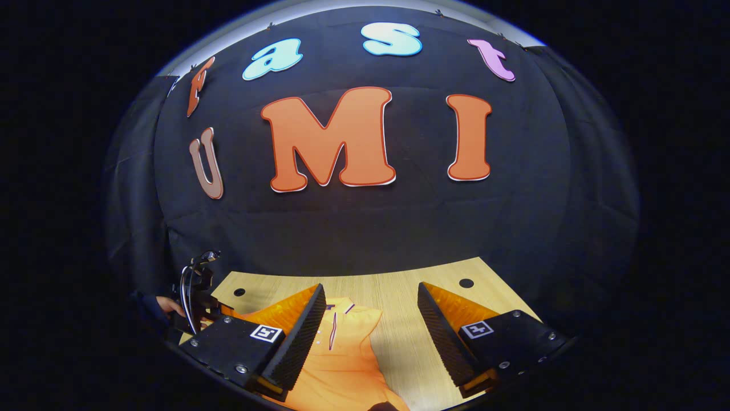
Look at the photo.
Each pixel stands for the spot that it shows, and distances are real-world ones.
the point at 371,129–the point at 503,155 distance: 42.8 centimeters
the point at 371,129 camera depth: 40.7 centimeters
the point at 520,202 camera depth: 50.8 centimeters
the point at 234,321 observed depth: 6.5 centimeters
